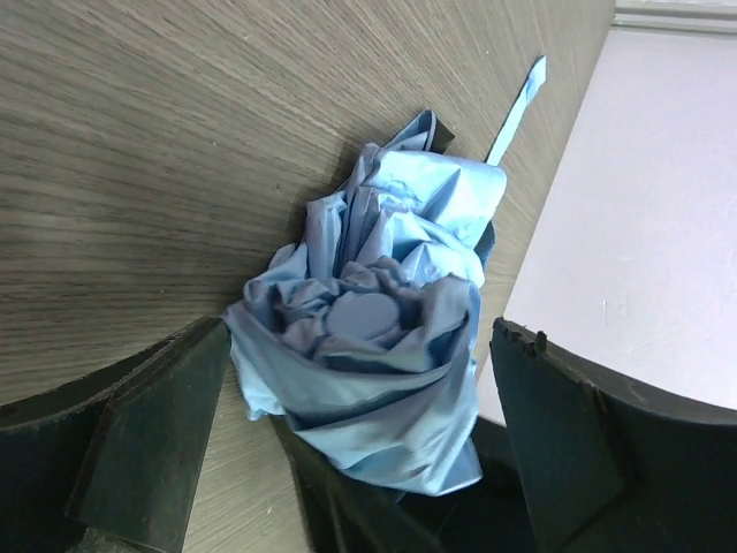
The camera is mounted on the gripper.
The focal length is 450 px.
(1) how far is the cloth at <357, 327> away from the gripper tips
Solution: About 4 millimetres from the cloth at <357, 327>.
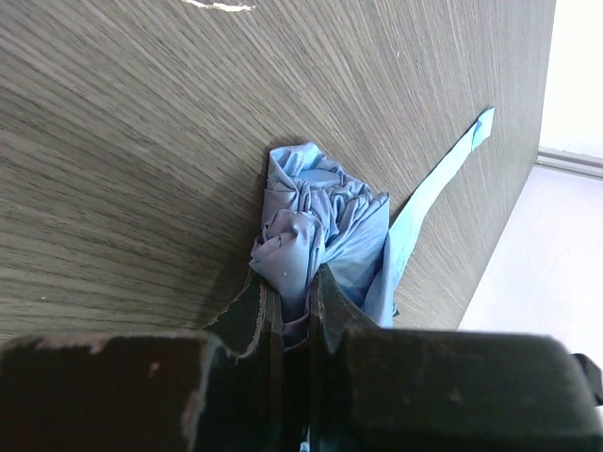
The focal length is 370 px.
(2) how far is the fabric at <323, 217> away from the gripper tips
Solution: About 27 millimetres from the fabric at <323, 217>.
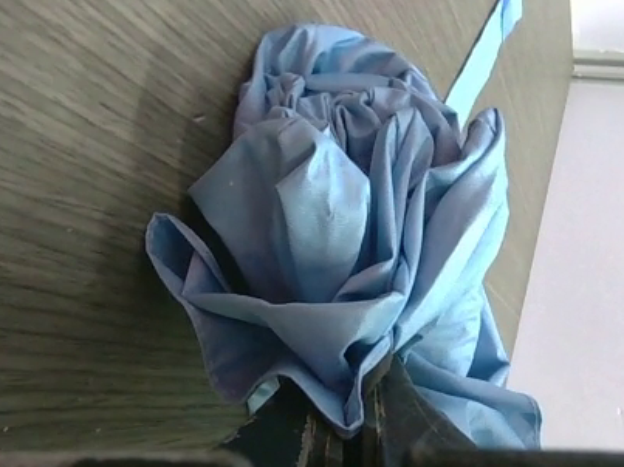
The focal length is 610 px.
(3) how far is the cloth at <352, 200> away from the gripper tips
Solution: About 51 millimetres from the cloth at <352, 200>.
